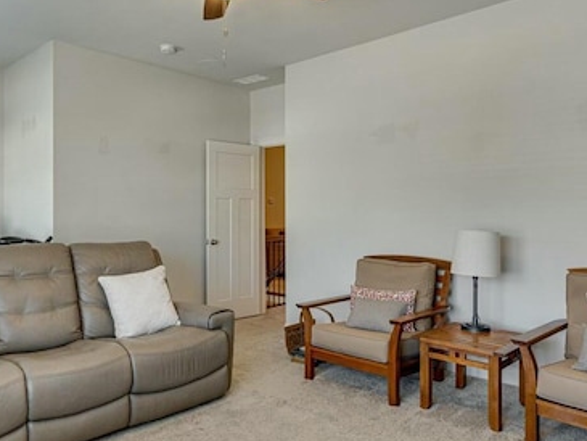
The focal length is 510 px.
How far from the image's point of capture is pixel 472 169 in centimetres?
402

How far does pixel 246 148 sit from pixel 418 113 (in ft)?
7.96

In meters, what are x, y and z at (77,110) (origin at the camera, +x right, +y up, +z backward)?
(-1.98, 1.01, -4.56)

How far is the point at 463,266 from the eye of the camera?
3606 mm

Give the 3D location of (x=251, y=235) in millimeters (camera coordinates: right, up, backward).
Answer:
(-520, -188, -6182)

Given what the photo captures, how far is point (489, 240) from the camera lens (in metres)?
3.60

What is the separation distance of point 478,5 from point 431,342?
8.18 feet

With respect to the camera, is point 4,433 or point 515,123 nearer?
point 4,433

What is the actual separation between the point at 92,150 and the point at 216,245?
1.74 meters

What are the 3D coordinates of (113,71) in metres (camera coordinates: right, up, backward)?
(-1.75, 1.44, -4.84)

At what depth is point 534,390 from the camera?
282 cm

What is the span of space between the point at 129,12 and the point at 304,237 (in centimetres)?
258

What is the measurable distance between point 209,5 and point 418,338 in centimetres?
252

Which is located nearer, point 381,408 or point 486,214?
point 381,408

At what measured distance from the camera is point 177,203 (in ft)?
17.8

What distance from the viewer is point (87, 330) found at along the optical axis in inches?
126

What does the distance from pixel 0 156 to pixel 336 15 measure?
12.1 ft

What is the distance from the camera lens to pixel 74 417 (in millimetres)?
2571

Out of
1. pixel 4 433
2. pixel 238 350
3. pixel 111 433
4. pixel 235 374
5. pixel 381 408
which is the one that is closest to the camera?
pixel 4 433

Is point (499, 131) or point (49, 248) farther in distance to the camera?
point (499, 131)

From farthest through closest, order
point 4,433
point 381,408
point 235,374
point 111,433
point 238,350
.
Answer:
point 238,350 > point 235,374 > point 381,408 > point 111,433 > point 4,433

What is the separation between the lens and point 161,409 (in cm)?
296

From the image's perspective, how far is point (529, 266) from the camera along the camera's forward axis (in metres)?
3.73
